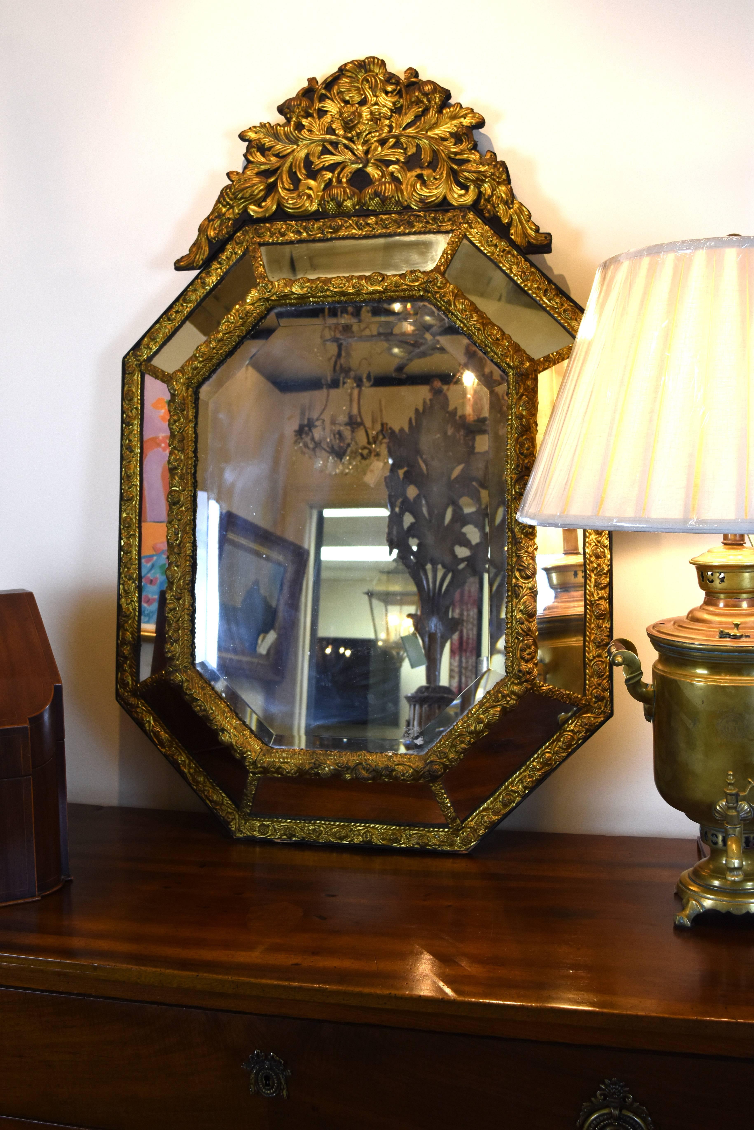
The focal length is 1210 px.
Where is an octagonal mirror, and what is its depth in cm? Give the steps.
Pixel: (355, 488)
Edge pixels: (355, 64), (361, 839)
Size in pixels = √((361 - 355)² + (839 - 64)²) = 775 px
Actual size ≈ 97.3 cm
Depth = focal length × actual size / size in pixels = 1210 × 97.3 / 775 = 151.9 cm
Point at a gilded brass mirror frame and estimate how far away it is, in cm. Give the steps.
Pixel: (518, 545)
Edge pixels: (331, 223), (377, 844)
Size in pixels = √((377 - 331)² + (844 - 223)²) = 623 px
Actual size ≈ 77.7 cm
Depth = focal length × actual size / size in pixels = 1210 × 77.7 / 623 = 150.9 cm
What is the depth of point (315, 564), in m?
1.545
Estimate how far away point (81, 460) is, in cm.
174.4
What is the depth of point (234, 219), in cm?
156.1
